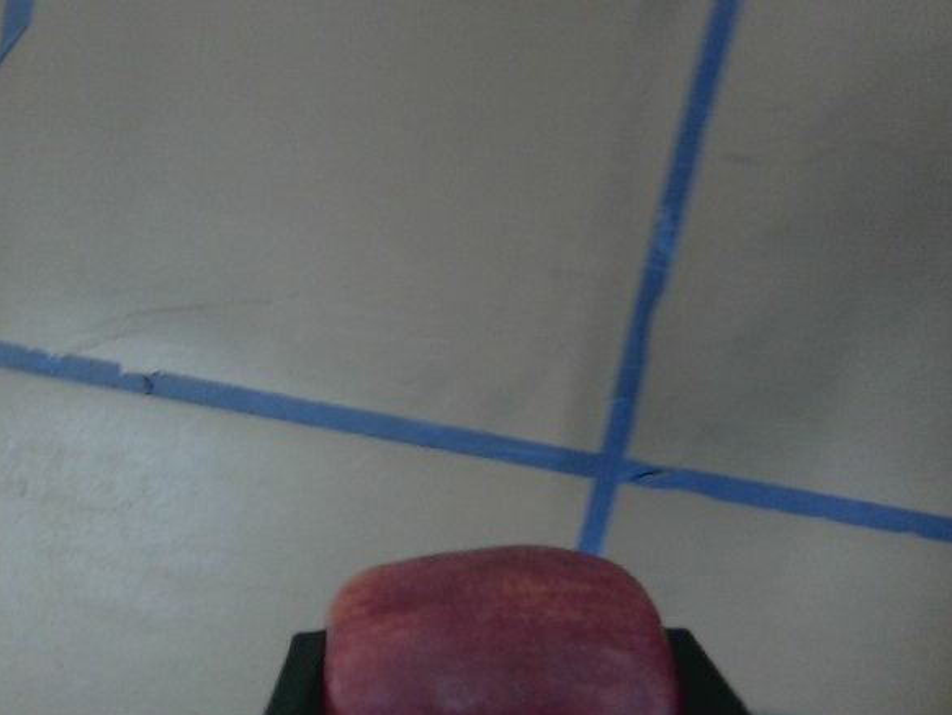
Right now, the red apple at column 493, row 666 is 3 cm from the gripper tips.
